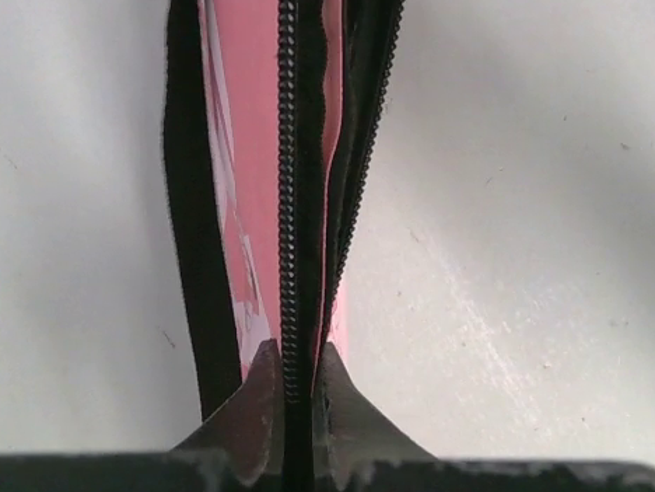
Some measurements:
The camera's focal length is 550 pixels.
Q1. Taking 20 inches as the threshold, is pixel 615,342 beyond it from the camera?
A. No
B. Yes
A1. A

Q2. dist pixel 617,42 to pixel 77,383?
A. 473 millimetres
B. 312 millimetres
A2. B

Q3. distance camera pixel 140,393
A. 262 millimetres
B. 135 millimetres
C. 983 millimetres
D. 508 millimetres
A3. A

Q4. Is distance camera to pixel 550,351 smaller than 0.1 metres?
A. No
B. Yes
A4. A

